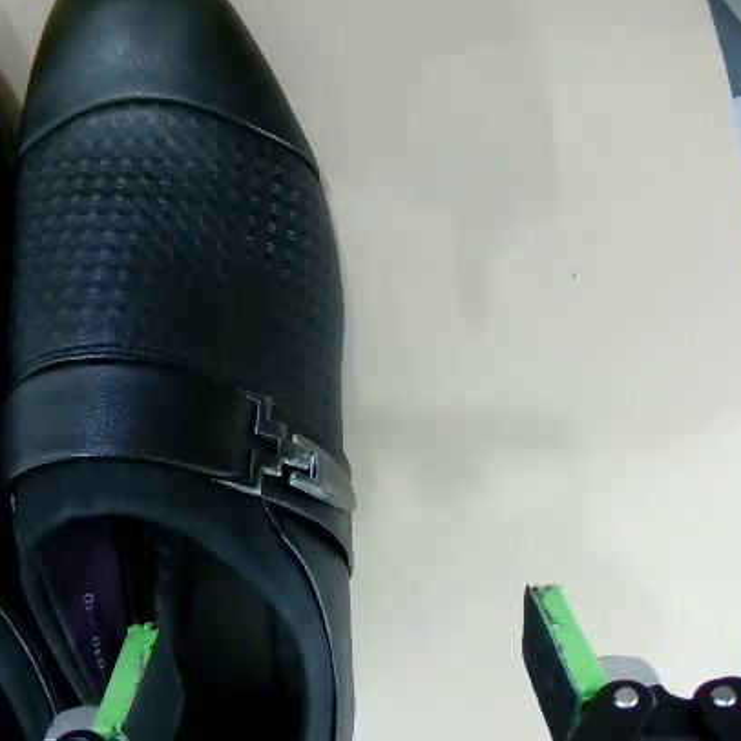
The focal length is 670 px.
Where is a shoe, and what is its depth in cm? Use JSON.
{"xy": [176, 462], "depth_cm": 14.3}
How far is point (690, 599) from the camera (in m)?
0.210
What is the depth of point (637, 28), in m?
0.173
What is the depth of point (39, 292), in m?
0.159
